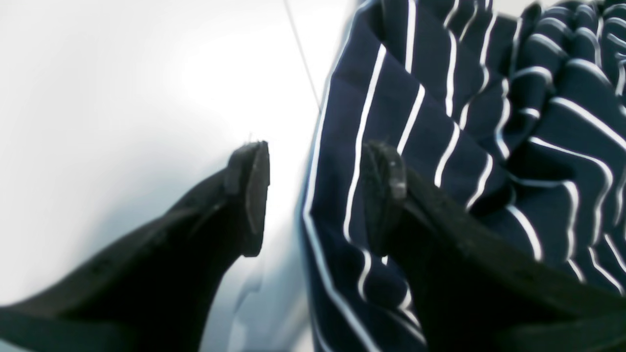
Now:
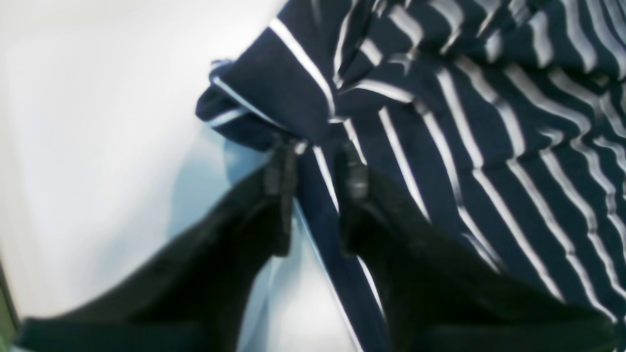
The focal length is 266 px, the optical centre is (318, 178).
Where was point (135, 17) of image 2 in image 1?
out of view
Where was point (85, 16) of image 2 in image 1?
out of view
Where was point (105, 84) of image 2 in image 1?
out of view
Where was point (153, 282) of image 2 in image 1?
on the gripper
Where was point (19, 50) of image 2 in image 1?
out of view
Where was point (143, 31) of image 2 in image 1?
out of view
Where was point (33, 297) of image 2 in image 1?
out of view
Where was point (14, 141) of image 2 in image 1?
out of view
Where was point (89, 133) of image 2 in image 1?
out of view
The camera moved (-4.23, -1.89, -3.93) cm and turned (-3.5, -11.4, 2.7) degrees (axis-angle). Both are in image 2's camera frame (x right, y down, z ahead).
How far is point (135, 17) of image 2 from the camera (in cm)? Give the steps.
Same point in image 1: out of view, so can't triangulate
Estimated depth ≈ 17.4 cm
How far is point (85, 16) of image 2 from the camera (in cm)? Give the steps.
Same point in image 1: out of view, so can't triangulate
Estimated depth ≈ 17.3 cm
